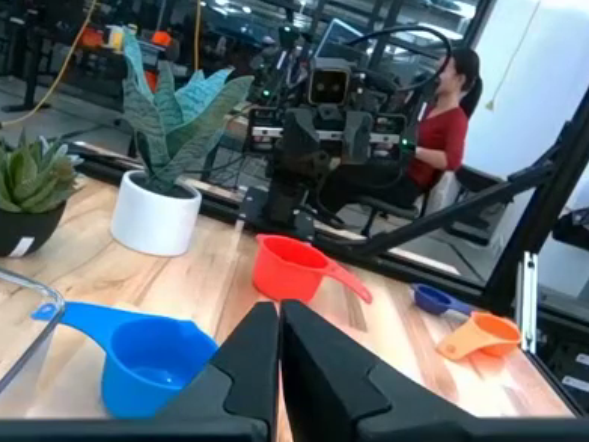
How far is the spot at pixel column 128, row 388 from me, looking through this camera? (in metres) Number only.
Answer: 0.284
Work out how far the spot at pixel column 321, row 76 is from the spot at pixel column 128, row 207. (in metres) Number only.
Answer: 0.272
Where along the depth axis is the spot at pixel column 128, row 207, counting from the camera? (in metres) Number only.
Answer: 0.539
In terms of depth, which comes first from the camera: the spot at pixel column 321, row 76 or the spot at pixel column 76, row 148?
Answer: spot at pixel column 321, row 76
Estimate how far from the lens the spot at pixel column 553, row 74 is. (in metres) Number only.
Answer: 4.055
